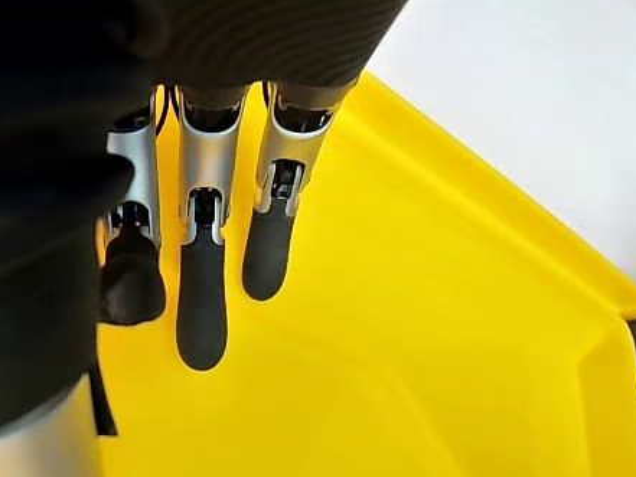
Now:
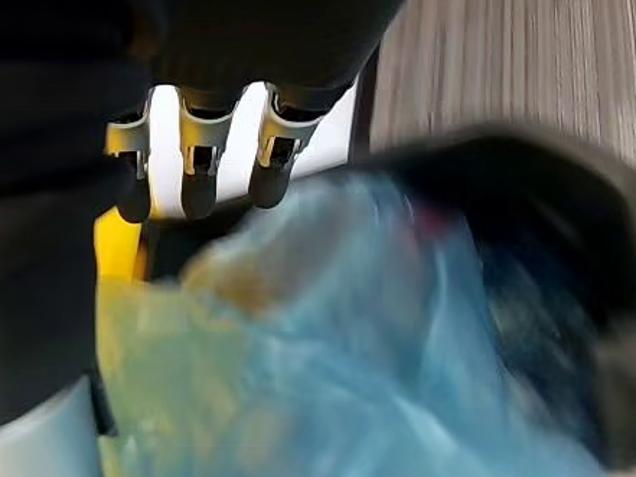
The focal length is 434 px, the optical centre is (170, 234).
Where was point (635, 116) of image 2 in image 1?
out of view
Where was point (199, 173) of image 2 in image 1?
moved
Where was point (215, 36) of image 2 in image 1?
on the gripper
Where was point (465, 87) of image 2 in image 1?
out of view
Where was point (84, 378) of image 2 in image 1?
on the gripper
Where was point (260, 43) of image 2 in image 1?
on the gripper
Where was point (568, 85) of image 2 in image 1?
out of view
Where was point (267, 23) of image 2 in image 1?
on the gripper
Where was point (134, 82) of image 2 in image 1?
on the gripper
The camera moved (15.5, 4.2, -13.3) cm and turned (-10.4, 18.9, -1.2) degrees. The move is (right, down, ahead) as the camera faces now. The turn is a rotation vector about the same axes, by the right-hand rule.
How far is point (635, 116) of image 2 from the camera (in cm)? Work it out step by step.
Same point in image 1: out of view, so can't triangulate
Depth by eye ≈ 45.3 cm
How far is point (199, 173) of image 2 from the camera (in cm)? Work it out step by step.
Same point in image 1: it moved, so can't triangulate
Depth by eye ≈ 16.0 cm
